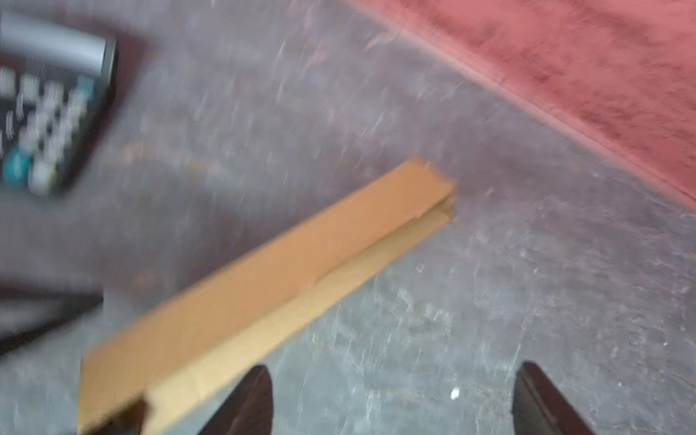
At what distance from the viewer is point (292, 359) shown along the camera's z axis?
1.153 feet

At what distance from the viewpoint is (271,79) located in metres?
0.42

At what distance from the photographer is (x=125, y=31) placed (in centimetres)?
42.8

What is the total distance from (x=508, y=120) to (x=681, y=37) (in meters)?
0.17

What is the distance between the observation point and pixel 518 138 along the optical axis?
1.394 ft

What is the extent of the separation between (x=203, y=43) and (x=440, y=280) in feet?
1.09

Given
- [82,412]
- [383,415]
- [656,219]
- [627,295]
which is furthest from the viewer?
[656,219]

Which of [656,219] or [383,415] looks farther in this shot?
[656,219]

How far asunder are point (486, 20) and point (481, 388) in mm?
336

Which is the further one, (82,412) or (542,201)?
(542,201)

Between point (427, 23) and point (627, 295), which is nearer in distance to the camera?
point (627, 295)

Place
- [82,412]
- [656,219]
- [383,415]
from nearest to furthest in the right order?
1. [82,412]
2. [383,415]
3. [656,219]

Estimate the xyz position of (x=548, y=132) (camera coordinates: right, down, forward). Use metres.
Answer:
(0.223, -0.089, 0.430)

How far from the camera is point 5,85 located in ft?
1.23

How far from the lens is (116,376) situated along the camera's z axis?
0.20 metres

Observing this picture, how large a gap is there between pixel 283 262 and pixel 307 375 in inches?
6.36

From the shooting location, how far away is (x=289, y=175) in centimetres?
39.5

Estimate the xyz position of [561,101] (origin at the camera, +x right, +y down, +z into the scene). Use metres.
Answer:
(0.244, -0.124, 0.435)

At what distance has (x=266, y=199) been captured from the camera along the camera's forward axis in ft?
1.27

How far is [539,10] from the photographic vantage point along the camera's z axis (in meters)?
0.36

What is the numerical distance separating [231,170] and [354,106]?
0.448ft

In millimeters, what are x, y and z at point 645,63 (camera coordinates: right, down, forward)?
(275, -132, 340)

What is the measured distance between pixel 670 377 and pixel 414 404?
0.775 ft
